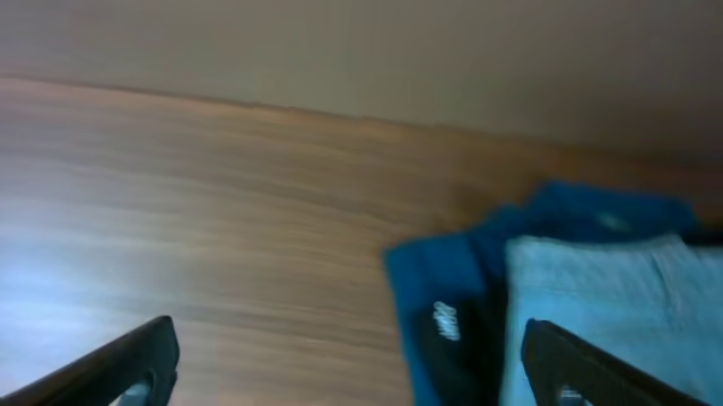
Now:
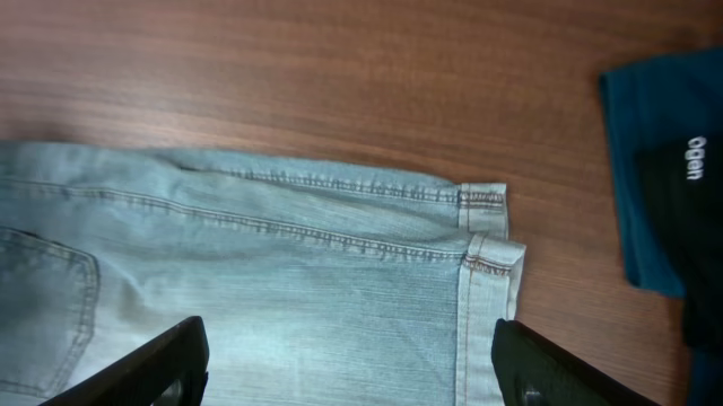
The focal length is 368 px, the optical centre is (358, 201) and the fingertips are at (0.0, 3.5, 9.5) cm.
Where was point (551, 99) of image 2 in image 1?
[351, 273]
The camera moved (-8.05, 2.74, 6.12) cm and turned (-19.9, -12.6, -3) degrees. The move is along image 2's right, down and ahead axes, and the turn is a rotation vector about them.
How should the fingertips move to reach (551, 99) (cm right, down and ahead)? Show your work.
In image 1: (351, 273)
Lens distortion: small
Corrected for the turn = (351, 273) rotated by (19.9, 12.6, 3) degrees = (433, 145)
Shift in x = 433 − 551 = -118 px
Pixels from centre = 433 − 358 = 75 px
Depth = (focal length × move right − pixels from centre × move ahead) ÷ shift = (368 × (-8.05) − 75 × 6.12) ÷ (-118) = (-2962.4 − 459) ÷ (-118) = -3421.4 ÷ (-118) = 29.0 cm
Right of the camera ≈ 15.4 cm
Down from the camera ≈ -8.1 cm
Offset = (right, down, depth) − fingertips = (15.4, -8.1, 29.0) − (0.0, 3.5, 9.5) = (15.4, -11.6, 19.5) cm
Between the fingers? no
